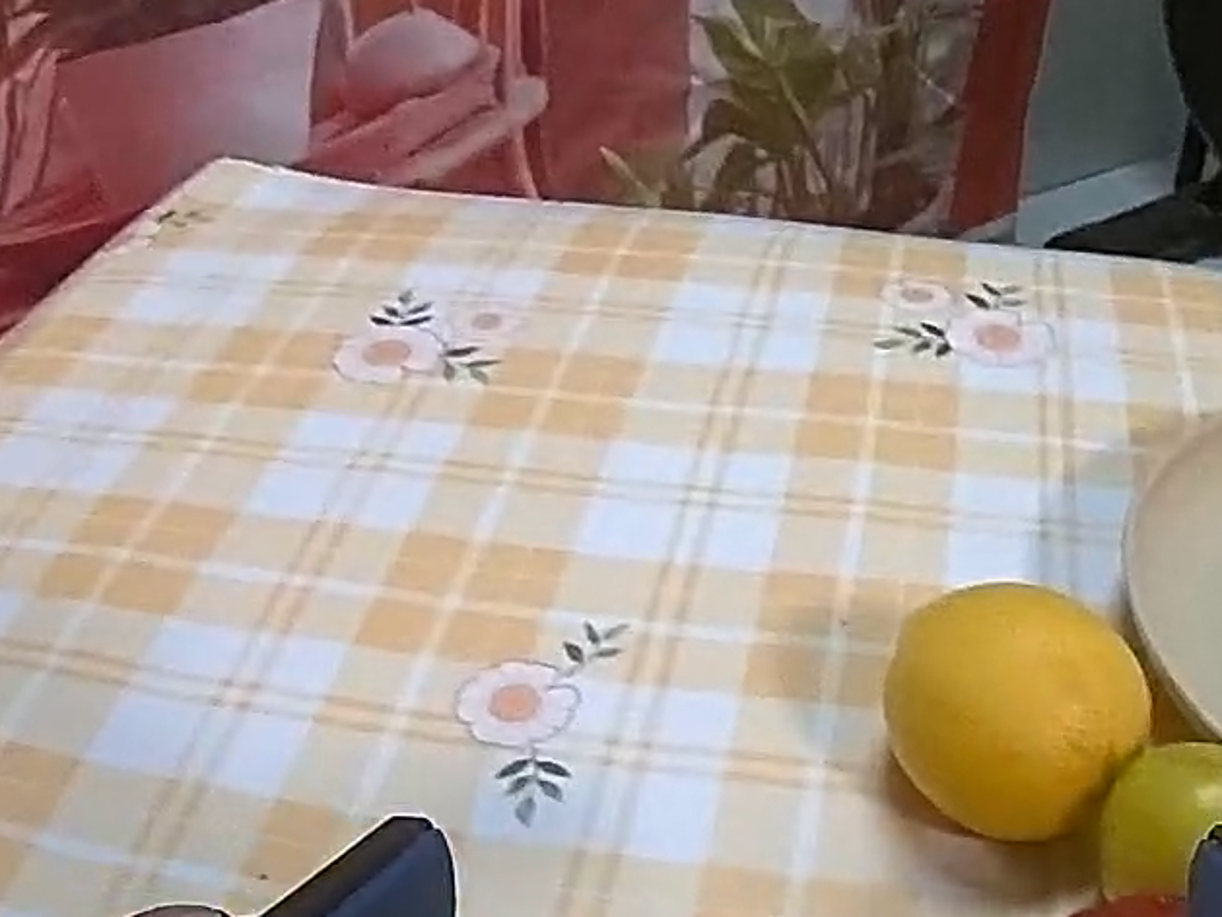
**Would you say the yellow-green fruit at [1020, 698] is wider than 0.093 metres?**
no

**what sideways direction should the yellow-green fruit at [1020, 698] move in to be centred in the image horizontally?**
left

